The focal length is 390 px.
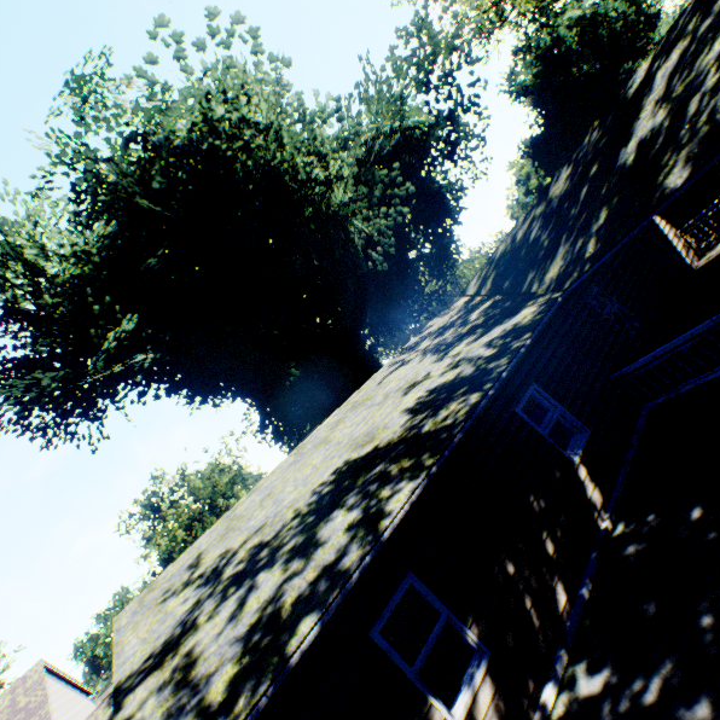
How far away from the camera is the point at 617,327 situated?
1074 cm

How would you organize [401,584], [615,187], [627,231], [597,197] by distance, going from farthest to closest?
[597,197] > [615,187] > [627,231] > [401,584]

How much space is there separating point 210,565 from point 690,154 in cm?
1120

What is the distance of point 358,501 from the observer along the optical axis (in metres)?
5.85

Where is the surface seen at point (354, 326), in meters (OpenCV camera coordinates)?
(-0.32, -1.94, 22.77)

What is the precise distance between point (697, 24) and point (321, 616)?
42.1ft

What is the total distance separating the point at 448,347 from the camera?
10.5 metres

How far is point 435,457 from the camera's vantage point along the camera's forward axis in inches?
218

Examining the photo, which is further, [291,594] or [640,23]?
[640,23]

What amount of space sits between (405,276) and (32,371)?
60.5 ft

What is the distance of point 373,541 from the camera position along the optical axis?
4650 mm

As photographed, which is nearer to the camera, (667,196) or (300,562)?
(300,562)

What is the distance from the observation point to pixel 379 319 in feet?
84.2

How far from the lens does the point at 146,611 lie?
24.6 feet

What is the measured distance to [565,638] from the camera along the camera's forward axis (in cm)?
595

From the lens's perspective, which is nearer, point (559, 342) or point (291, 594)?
point (291, 594)

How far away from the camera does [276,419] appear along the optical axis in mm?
27594

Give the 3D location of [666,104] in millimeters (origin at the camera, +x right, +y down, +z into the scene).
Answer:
(6163, -5136, 7854)

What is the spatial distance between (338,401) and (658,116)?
19.0 m

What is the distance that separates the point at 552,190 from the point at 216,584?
13.4 meters

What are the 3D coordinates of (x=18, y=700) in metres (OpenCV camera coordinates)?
(-23.96, 23.90, 26.82)

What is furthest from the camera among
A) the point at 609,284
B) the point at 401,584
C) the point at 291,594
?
the point at 609,284

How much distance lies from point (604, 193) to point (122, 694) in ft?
40.9
